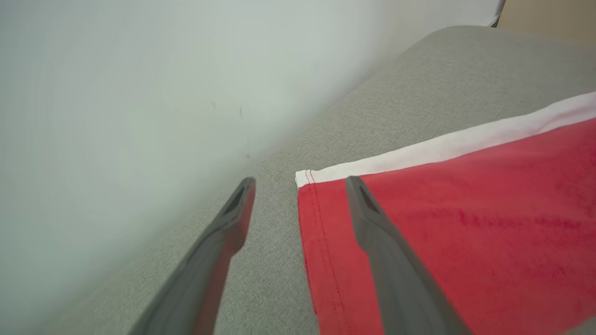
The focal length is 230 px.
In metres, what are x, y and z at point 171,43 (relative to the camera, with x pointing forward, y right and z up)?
(0.298, -0.172, 0.182)

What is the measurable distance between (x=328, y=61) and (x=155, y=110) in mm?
355

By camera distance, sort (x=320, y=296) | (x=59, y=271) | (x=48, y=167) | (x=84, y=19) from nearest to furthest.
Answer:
(x=320, y=296), (x=84, y=19), (x=48, y=167), (x=59, y=271)

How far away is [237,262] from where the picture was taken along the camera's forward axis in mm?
215

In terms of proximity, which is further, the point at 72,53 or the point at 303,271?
the point at 72,53

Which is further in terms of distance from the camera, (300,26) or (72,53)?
(300,26)

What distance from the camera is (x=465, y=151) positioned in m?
0.244

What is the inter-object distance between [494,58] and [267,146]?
44.5 centimetres

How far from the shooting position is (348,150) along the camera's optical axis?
11.36 inches

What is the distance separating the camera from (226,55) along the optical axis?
0.351m

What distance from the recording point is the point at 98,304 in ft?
0.716

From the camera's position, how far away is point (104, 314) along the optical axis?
208 millimetres

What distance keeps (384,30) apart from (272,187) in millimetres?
527

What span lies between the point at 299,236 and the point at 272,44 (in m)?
0.338

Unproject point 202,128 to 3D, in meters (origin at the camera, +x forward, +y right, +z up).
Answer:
(0.382, -0.163, 0.084)

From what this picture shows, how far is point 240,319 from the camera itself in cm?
18.0

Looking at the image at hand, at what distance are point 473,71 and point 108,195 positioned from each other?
610mm

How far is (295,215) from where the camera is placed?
0.238 meters

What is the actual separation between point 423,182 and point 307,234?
0.126 m

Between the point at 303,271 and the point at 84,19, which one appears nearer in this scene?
the point at 303,271

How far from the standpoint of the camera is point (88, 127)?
28.3 cm

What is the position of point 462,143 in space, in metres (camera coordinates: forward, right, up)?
(0.253, 0.187, 0.040)

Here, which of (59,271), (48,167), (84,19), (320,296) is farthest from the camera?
(59,271)
